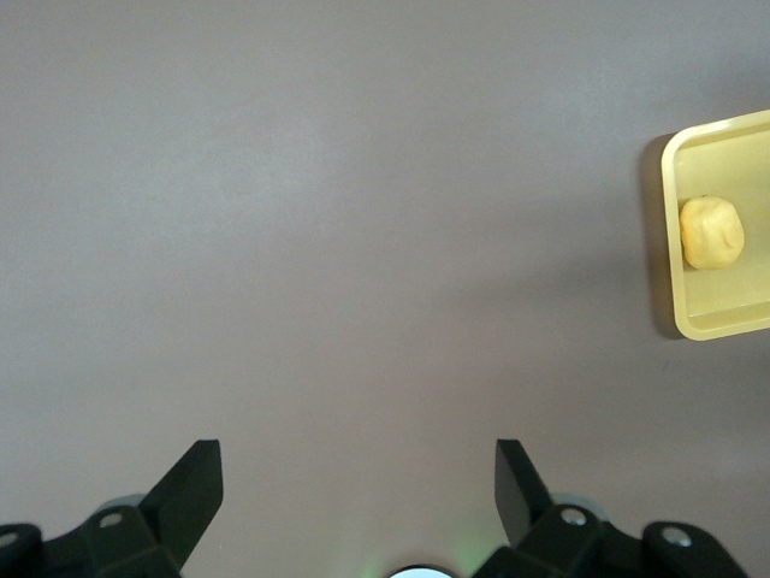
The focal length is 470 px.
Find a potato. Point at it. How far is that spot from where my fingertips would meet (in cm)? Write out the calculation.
Where the fingertips would meet: at (359, 470), depth ≈ 16.4 cm
Potato: at (710, 222), depth ≈ 53.7 cm
Ahead = object depth - fingertip depth = 53.7 - 16.4 = 37.3 cm
Right of the fingertips ≈ 38.4 cm
Down from the fingertips ≈ -14.6 cm
Straight-line distance = √(ahead² + right² + down²) = √(37.3² + 38.4² + (-14.6)²) = 55.5 cm
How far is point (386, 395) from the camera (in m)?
0.63
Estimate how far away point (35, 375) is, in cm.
64.2
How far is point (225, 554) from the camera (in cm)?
68.4
